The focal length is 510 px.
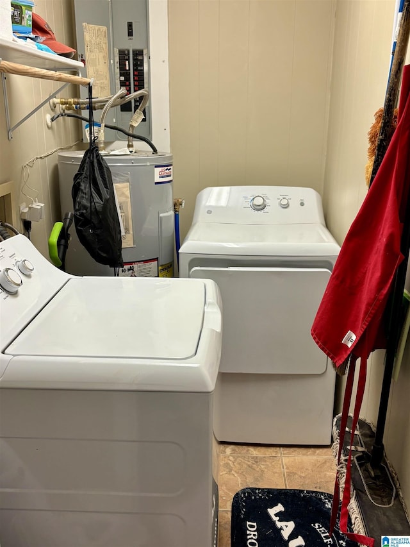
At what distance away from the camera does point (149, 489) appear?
3.81ft

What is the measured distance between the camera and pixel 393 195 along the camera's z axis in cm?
120

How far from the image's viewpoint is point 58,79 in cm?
140

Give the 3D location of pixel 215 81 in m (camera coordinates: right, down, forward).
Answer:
(0.05, -0.97, 2.55)

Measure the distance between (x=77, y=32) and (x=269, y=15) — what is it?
918 mm

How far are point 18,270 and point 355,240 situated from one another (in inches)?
36.1

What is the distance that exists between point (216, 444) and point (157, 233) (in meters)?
1.06

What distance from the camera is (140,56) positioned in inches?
97.8

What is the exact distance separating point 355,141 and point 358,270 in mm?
903

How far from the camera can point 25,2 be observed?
133 centimetres

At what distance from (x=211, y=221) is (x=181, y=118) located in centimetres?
61

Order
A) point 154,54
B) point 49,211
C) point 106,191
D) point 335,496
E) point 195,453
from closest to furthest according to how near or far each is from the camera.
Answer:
point 195,453 → point 335,496 → point 106,191 → point 49,211 → point 154,54

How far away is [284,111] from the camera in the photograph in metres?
2.58

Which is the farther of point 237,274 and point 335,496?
point 237,274

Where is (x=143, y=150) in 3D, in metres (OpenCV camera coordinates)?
(-0.31, -0.62, 2.56)

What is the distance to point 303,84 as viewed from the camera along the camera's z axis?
2535 millimetres

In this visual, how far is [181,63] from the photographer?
2.54 meters

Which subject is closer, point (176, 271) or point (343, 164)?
point (343, 164)

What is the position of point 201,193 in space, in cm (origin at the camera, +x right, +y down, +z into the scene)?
(-2, -40, 251)

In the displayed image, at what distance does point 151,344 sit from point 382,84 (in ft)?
3.94

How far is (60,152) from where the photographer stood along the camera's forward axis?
217 centimetres

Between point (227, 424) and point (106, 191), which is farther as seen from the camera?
point (227, 424)

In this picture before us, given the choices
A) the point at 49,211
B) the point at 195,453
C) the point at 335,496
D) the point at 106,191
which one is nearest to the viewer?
the point at 195,453
